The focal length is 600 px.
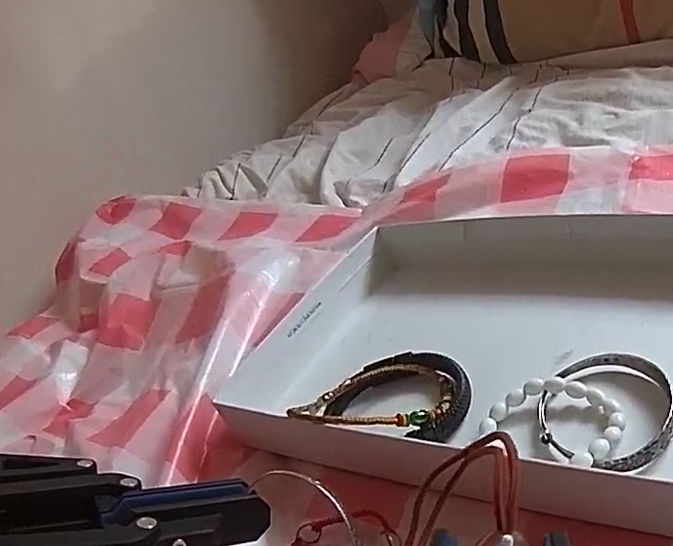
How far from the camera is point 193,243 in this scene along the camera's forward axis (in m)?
0.579

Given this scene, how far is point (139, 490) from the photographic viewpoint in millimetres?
200

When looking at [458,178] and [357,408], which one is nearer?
[357,408]

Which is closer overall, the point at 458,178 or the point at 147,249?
the point at 458,178

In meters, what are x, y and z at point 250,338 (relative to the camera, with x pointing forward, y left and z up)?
(0.407, 0.060, -0.043)

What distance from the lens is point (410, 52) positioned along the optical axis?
0.998m

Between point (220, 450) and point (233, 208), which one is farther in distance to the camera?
point (233, 208)

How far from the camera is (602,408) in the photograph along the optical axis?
0.789 feet

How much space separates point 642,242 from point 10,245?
0.794 m

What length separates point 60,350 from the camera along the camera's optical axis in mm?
552

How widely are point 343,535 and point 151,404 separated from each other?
0.657 feet

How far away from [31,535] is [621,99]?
714 millimetres

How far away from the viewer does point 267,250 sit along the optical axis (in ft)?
1.615

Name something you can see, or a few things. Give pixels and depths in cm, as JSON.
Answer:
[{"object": "bed", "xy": [593, 116], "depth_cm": 62.3}]

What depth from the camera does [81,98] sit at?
836 millimetres

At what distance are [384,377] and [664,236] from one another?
0.583ft

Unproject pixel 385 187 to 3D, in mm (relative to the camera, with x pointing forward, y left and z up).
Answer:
(674, -52, 98)

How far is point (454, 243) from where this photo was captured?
1.301 ft
